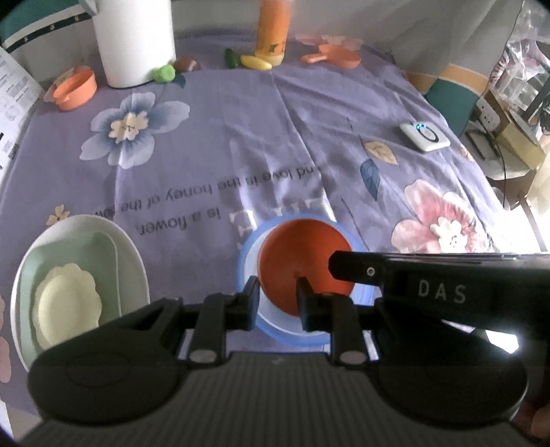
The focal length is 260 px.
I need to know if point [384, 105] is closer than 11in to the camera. No
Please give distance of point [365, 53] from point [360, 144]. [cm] About 36.4cm
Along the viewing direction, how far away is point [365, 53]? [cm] About 49.7cm
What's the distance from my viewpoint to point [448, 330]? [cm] About 6.4cm
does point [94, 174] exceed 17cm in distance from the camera Yes
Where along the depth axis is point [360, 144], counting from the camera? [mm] About 322mm
